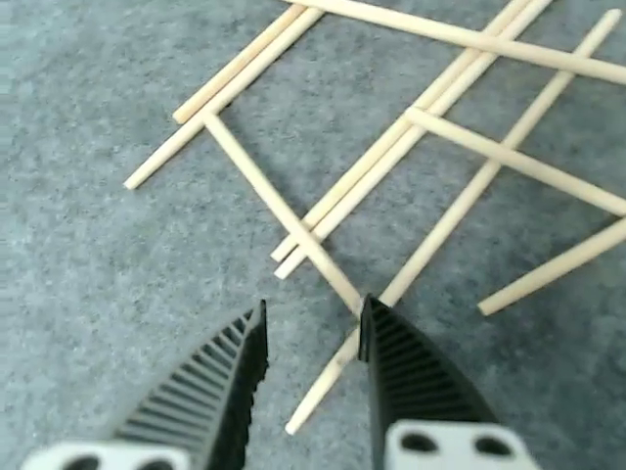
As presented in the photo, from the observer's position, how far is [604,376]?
14.5cm

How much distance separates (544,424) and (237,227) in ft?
0.419

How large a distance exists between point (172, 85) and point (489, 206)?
0.459ft

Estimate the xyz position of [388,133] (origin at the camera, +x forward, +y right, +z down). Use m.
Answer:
(0.172, 0.030, -0.040)

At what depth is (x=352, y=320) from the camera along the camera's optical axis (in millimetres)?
162

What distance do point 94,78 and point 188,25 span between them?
48 millimetres

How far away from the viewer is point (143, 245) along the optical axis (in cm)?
18.0

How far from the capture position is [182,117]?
0.185m

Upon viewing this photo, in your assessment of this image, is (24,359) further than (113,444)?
Yes

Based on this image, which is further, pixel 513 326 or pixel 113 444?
pixel 513 326

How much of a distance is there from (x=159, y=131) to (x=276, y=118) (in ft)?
0.166

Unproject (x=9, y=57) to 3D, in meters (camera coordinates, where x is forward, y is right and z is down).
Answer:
(0.209, -0.143, -0.085)

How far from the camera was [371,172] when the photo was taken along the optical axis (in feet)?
0.557

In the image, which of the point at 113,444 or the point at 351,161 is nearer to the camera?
the point at 113,444

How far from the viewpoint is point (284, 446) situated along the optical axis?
0.157 m

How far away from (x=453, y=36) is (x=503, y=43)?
0.019 metres

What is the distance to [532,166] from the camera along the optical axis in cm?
15.9

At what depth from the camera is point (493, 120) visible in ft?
0.554

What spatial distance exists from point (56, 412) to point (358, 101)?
17.0cm

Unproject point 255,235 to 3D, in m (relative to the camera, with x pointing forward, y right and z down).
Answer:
(0.173, -0.022, 0.000)

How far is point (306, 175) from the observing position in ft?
0.576
